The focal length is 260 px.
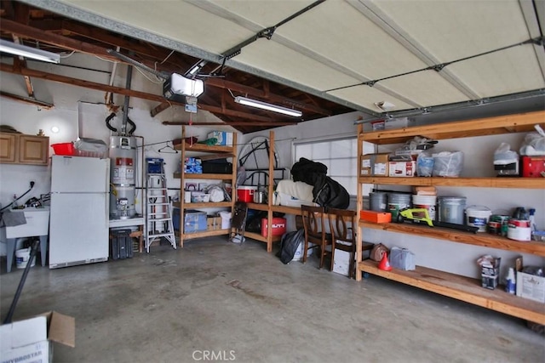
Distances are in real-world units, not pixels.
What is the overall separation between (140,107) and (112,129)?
80cm

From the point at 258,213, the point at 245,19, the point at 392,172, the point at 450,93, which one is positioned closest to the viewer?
the point at 245,19

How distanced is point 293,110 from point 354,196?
6.35 feet

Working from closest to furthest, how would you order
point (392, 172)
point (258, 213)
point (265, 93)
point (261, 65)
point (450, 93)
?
1. point (261, 65)
2. point (450, 93)
3. point (392, 172)
4. point (265, 93)
5. point (258, 213)

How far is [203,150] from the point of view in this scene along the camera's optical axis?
6.32m

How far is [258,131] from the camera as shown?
6.97 metres

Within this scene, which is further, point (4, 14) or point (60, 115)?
point (60, 115)

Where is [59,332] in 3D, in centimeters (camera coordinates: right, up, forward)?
(-154, -109, 191)

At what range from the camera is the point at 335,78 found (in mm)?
2748

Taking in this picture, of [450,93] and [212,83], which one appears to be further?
[212,83]

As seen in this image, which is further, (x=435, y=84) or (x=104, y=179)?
(x=104, y=179)

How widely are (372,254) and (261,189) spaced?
2.83 m

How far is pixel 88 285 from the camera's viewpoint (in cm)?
357

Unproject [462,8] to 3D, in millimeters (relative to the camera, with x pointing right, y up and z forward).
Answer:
(1108, 1006, 1541)

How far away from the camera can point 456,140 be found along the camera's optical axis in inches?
139

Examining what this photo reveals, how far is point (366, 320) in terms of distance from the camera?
2.78 m

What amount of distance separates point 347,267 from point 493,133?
260 centimetres

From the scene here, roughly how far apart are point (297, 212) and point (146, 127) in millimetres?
3957

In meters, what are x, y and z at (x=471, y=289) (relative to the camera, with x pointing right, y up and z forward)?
(2.23, -1.21, 2.97)

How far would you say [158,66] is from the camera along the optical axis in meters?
3.95

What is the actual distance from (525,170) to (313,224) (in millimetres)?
2958

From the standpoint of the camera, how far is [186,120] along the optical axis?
6.49 metres

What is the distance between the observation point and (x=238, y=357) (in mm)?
2184
